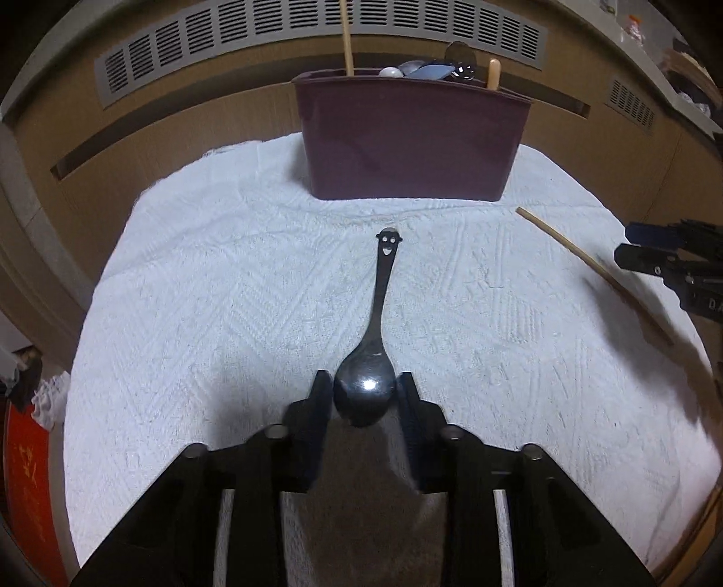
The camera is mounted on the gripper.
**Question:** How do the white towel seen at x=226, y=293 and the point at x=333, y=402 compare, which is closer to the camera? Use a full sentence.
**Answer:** Between the white towel seen at x=226, y=293 and the point at x=333, y=402, the one closer to the camera is the point at x=333, y=402.

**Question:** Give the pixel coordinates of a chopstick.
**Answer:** x=584, y=256

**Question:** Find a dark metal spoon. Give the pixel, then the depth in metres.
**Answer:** x=382, y=288, 0.162 metres

